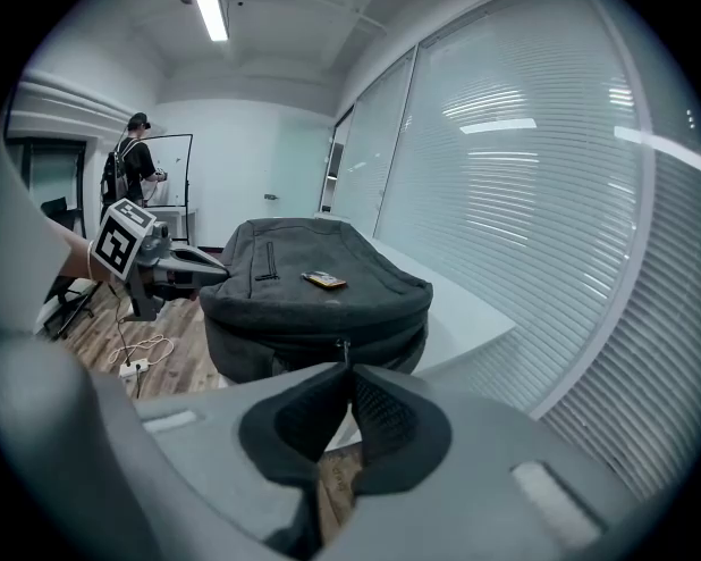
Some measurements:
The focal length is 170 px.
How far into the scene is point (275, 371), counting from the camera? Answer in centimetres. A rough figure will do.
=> It's roughly 11 centimetres from the lens.
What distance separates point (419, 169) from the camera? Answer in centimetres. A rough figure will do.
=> I'd estimate 74 centimetres.
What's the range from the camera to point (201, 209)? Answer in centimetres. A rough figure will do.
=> Depth: 216 centimetres.
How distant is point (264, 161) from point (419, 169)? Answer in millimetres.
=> Estimated: 2651 millimetres.
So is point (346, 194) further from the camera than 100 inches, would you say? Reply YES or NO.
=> NO
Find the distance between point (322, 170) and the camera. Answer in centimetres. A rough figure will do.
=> I'd say 263 centimetres.
